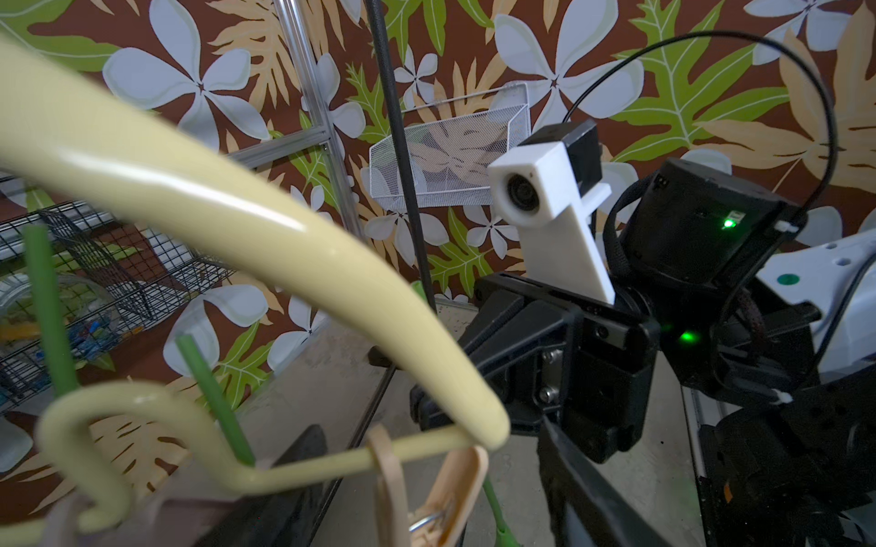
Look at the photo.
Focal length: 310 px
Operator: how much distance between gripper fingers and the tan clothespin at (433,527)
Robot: I estimate 0.029 m.
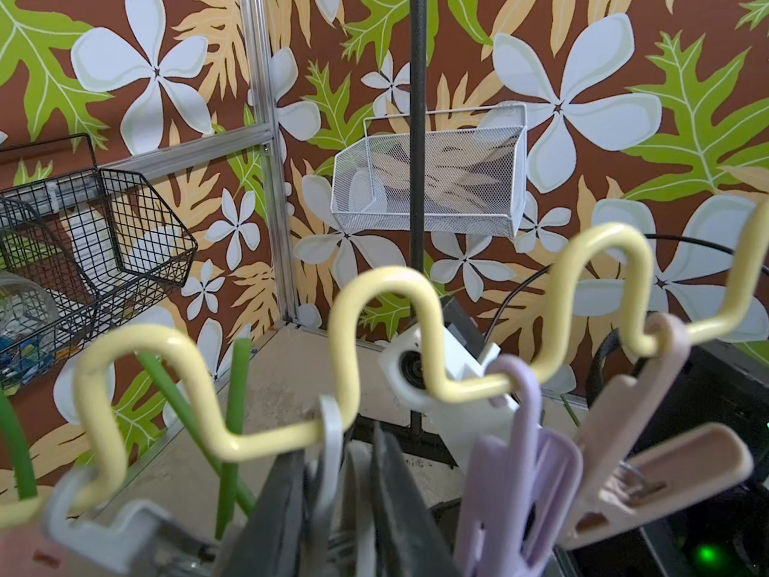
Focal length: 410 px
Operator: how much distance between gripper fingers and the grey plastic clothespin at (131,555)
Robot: I estimate 0.050 m.
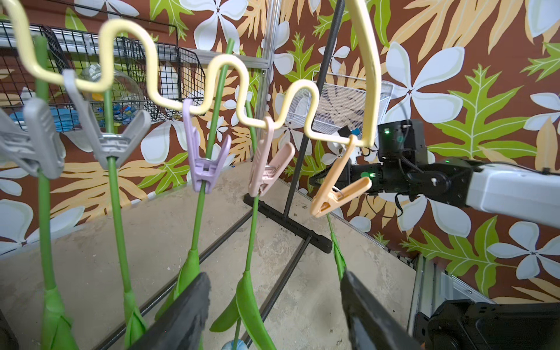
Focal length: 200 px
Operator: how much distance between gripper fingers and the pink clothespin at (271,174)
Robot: I estimate 0.085 m.
